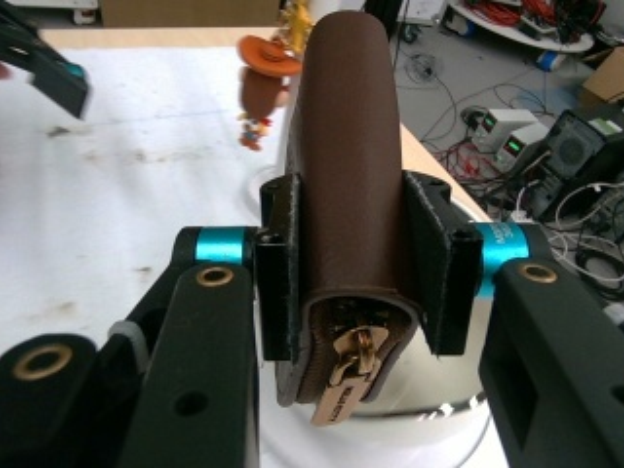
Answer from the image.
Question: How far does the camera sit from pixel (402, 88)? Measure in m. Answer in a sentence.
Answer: From the viewpoint of this photo, pixel (402, 88) is 1.896 m away.

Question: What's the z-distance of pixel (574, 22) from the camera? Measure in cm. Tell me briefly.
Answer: Measured from the camera, pixel (574, 22) is 241.7 cm away.

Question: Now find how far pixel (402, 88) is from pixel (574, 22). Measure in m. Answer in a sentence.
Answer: The vector from pixel (574, 22) to pixel (402, 88) has a length of 1.357 m.

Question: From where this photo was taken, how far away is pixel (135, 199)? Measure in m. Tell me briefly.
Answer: The depth of pixel (135, 199) is 0.326 m.

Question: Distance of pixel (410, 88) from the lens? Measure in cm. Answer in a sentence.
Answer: From the viewpoint of this photo, pixel (410, 88) is 191.0 cm away.

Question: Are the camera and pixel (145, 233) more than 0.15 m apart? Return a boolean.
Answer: True

